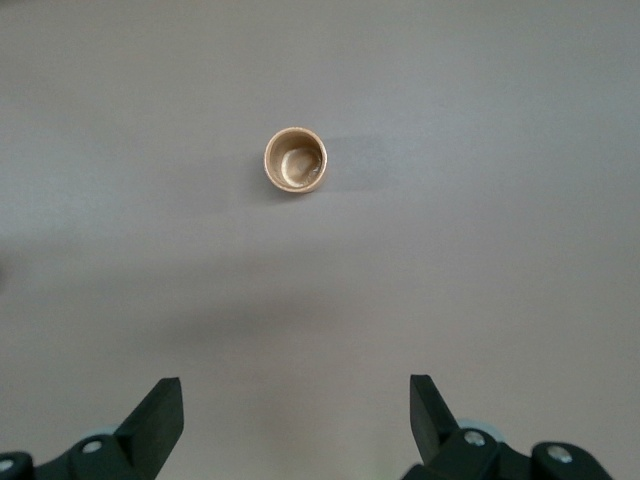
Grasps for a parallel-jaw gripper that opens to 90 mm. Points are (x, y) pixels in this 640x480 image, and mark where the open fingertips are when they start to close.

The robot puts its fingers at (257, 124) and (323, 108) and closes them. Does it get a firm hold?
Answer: No

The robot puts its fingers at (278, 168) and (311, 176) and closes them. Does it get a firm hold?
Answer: No

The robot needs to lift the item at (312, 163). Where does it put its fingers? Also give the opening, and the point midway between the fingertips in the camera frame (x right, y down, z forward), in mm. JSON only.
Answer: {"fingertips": [[262, 165], [327, 179]], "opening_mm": 90, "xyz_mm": [-37, -94, 524]}

